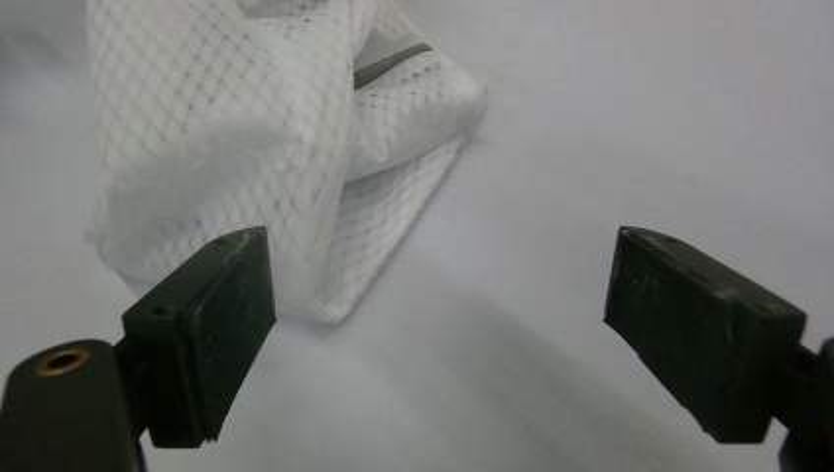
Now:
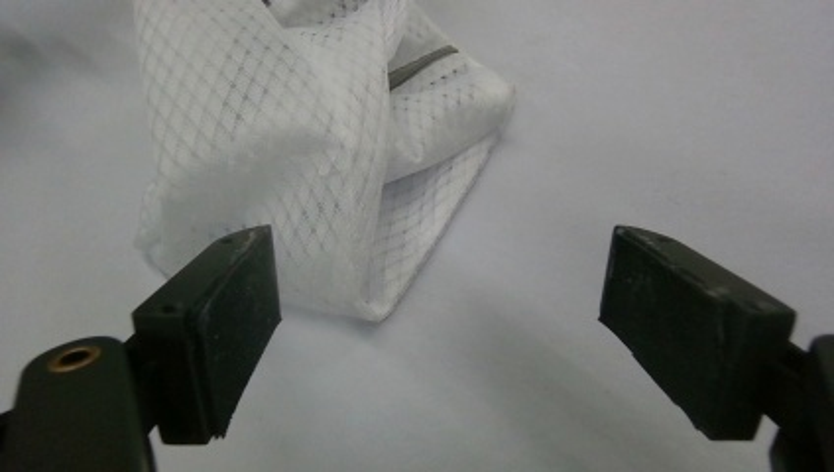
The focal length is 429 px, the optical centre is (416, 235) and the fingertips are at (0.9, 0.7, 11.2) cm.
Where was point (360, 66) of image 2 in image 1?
[324, 59]
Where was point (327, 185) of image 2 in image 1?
[283, 181]
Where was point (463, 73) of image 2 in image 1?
[435, 71]
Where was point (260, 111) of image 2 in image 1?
[214, 102]
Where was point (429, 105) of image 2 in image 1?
[397, 102]
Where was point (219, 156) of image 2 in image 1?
[169, 147]
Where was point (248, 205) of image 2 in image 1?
[202, 200]
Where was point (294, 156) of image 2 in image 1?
[249, 150]
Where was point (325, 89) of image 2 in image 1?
[285, 82]
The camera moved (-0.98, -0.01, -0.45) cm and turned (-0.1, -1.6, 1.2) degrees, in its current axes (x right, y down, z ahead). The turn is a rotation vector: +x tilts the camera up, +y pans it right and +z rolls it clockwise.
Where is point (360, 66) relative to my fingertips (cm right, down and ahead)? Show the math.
In image 1: (324, 59)
Lens distortion: small
Without the rotation = (324, 59) rotated by (0.1, 1.6, -1.2) degrees = (333, 61)
Disparity in x = 333 - 360 = -27 px
Pixels from centre = 333 - 416 = -83 px
Depth = (focal length * move right - pixels from centre * move ahead) / disparity = (429 * (-0.98) - (-83) * (-0.45)) / (-27) = (-420.42 - 37.35) / (-27) = -457.77 / (-27) = 17.0 cm
Right of the camera = (x - centre x) * depth / focal length = (360 - 416) * 17.0 / 429 = -2.2 cm
Down from the camera = (y - centre y) * depth / focal length = (66 - 235) * 17.0 / 429 = -6.7 cm
From the fingertips = (right, down, depth) - fingertips = (-2.2, -6.7, 17.0) - (0.9, 0.7, 11.2) = (-3.1, -7.4, 5.8) cm
If I closed now, would that point be between the fingertips? no
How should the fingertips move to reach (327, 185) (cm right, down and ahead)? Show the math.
In image 1: (283, 181)
Lens distortion: small
Without the rotation = (283, 181) rotated by (0.1, 1.6, -1.2) degrees = (295, 183)
Disparity in x = 295 - 327 = -32 px
Pixels from centre = 295 - 416 = -121 px
Depth = (focal length * move right - pixels from centre * move ahead) / disparity = (429 * (-0.98) - (-121) * (-0.45)) / (-32) = (-420.42 - 54.45) / (-32) = -474.87 / (-32) = 14.8 cm
Right of the camera = (x - centre x) * depth / focal length = (327 - 416) * 14.8 / 429 = -3.1 cm
Down from the camera = (y - centre y) * depth / focal length = (185 - 235) * 14.8 / 429 = -1.7 cm
From the fingertips = (right, down, depth) - fingertips = (-3.1, -1.7, 14.8) - (0.9, 0.7, 11.2) = (-4.0, -2.4, 3.6) cm
If I closed now, would that point be between the fingertips? no
